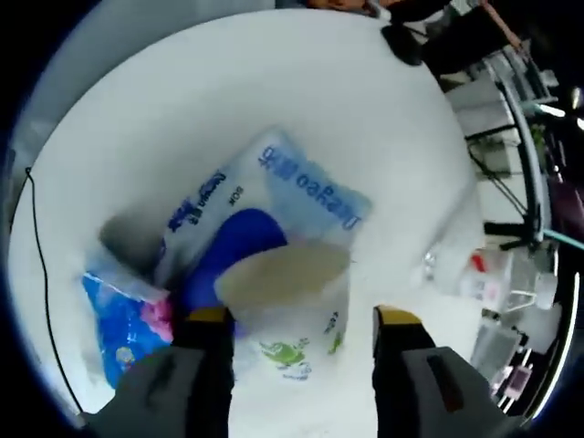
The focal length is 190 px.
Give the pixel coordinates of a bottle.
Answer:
(479,269)

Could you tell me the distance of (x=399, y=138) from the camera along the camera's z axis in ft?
0.601

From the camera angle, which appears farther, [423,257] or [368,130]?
[423,257]

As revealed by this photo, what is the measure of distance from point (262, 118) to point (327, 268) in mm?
126

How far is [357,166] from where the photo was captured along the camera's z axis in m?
0.167

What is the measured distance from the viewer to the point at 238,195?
130 millimetres

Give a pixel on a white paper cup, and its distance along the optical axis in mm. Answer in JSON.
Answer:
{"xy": [292, 307], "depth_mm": 76}

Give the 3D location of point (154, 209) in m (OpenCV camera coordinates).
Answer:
(-0.113, -0.010, 0.118)

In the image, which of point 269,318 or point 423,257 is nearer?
point 269,318

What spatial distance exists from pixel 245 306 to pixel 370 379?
0.805 ft

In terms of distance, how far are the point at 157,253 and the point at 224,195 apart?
0.073 meters

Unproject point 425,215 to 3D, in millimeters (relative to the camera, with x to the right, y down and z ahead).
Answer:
(150, -8, 199)

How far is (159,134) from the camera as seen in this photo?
0.115 metres

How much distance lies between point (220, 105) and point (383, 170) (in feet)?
0.534

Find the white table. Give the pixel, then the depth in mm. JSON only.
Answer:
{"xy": [228, 91], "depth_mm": 130}

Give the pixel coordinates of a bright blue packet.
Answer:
[124, 319]

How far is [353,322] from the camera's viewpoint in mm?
174

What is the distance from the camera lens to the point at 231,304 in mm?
82

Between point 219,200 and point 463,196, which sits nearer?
point 219,200

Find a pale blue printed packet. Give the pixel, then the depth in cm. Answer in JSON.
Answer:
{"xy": [307, 182], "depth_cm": 14.0}

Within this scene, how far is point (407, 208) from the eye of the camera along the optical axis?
0.617 ft

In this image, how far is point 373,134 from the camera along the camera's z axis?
17.2 cm
